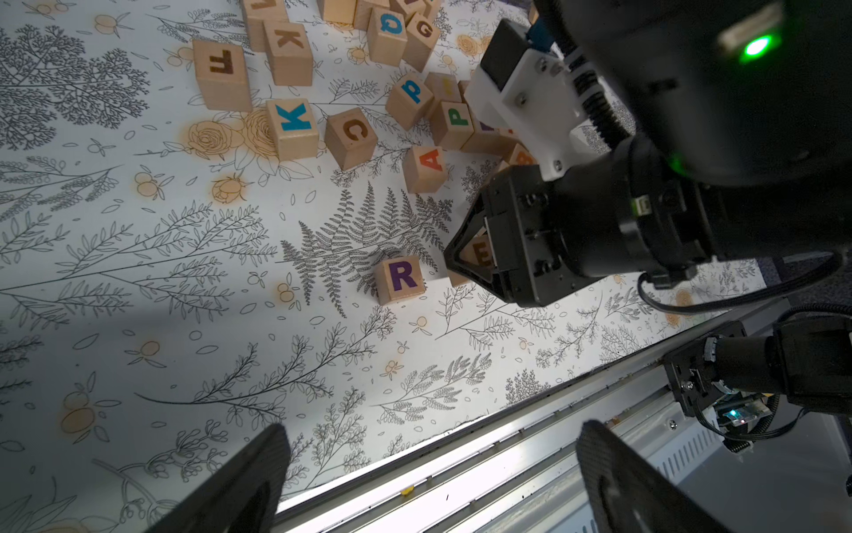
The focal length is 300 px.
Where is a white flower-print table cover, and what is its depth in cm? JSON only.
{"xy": [193, 319], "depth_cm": 19.2}
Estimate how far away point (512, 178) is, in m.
0.141
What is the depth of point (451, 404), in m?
0.250
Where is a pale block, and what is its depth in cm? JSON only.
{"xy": [294, 130], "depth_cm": 21.7}
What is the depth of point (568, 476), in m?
0.279
